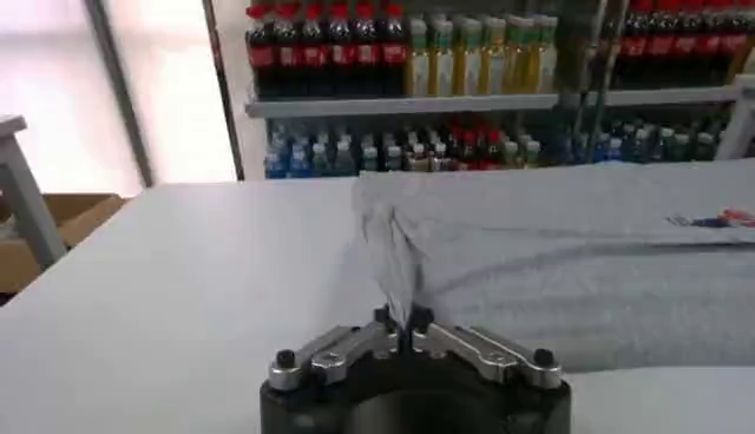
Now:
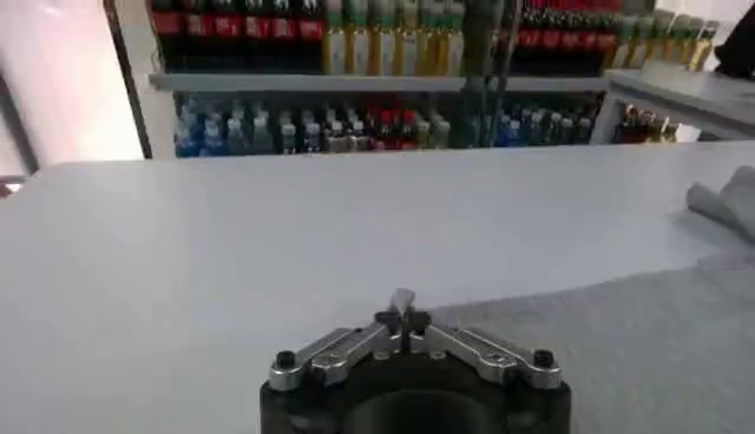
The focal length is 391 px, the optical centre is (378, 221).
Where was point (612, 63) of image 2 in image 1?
[743, 67]
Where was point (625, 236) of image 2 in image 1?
out of view
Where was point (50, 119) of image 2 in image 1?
[164, 148]
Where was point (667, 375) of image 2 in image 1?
out of view
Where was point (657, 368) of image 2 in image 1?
out of view
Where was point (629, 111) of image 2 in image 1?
out of view
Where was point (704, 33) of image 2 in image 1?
out of view
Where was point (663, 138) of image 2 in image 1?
out of view
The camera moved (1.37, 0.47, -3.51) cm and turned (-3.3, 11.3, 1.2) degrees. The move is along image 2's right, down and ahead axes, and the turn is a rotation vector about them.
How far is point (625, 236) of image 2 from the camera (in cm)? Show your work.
Same point in image 1: out of view, so can't triangulate
Depth by eye ≈ 33.9 cm
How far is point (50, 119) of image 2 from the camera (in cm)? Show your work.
Same point in image 1: (164, 148)
Lens distortion: small
Corrected for the turn = (164, 148) rotated by (3.3, -11.3, -1.2) degrees = (44, 118)
Shift in x = 44 − 50 = -6 px, too small to triangulate
Depth by eye ≈ 155.0 cm
